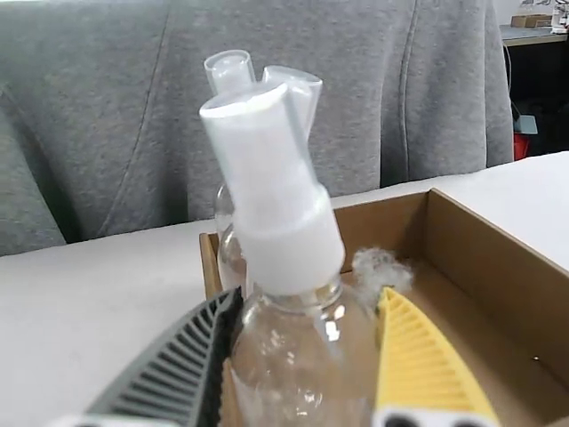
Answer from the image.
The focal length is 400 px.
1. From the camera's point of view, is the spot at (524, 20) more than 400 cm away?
No
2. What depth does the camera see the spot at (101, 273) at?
About 29.4 cm
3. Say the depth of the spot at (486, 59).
About 39.8 cm
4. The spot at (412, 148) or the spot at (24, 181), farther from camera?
The spot at (412, 148)
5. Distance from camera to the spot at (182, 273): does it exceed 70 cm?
No
